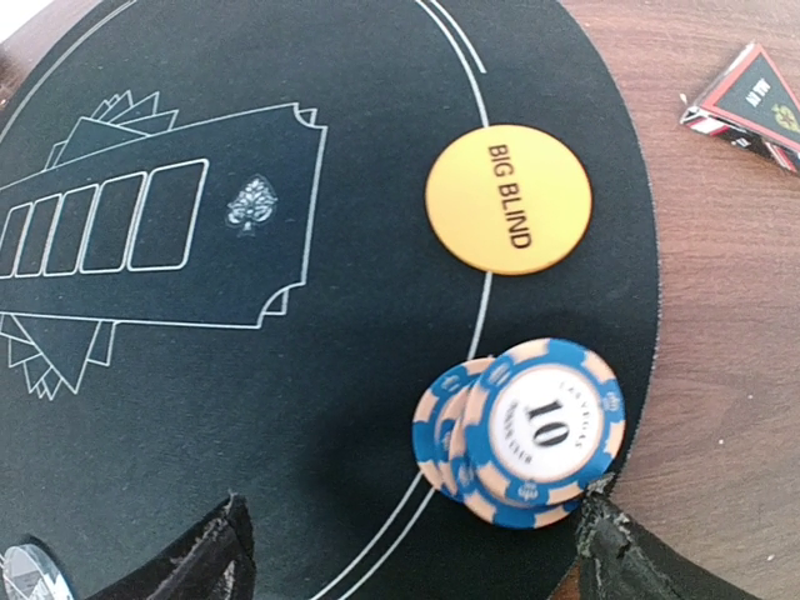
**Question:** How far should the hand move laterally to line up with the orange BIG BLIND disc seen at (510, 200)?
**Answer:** right 2.8 cm

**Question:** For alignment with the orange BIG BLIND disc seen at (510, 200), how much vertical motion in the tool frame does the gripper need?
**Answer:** up 6.5 cm

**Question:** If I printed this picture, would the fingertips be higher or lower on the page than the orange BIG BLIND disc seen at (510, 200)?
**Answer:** lower

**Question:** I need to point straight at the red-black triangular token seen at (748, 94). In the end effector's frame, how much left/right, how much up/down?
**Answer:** right 12.2 cm, then up 11.2 cm

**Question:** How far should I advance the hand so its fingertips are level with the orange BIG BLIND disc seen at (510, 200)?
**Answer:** about 5.6 cm

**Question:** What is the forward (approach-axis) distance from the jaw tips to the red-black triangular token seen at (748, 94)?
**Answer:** about 6.5 cm

